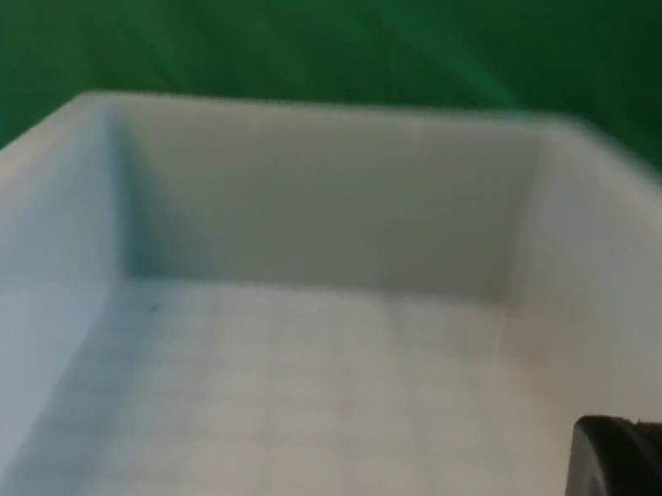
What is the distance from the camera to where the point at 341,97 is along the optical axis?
2.027 ft

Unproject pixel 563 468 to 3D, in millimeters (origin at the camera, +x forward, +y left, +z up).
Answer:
(467, -146, -139)

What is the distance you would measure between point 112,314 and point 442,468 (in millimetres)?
271

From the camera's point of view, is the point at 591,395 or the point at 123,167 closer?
the point at 591,395

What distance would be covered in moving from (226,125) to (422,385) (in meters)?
0.249

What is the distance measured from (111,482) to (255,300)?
9.83 inches

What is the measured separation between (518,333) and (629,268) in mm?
152

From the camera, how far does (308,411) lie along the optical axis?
485 mm

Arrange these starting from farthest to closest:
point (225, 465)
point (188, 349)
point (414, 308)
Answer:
1. point (414, 308)
2. point (188, 349)
3. point (225, 465)

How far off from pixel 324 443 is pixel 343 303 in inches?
7.82

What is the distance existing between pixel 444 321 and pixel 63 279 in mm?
307

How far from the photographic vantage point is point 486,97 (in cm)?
62.0

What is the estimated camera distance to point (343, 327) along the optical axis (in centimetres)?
60.1

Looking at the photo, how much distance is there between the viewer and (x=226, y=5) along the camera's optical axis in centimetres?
59.5

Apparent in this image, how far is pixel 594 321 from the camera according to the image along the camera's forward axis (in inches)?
18.82

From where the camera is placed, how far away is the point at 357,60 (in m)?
0.608

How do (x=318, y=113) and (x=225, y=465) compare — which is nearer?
(x=225, y=465)

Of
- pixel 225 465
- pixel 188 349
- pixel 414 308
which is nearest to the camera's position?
pixel 225 465

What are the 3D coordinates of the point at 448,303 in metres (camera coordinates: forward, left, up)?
(0.644, -0.101, -0.047)

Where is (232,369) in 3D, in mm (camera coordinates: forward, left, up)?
(517, 68, -84)

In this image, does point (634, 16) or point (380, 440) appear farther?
point (634, 16)

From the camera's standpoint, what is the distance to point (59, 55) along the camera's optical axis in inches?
23.95

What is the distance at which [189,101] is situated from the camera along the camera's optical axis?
587 mm
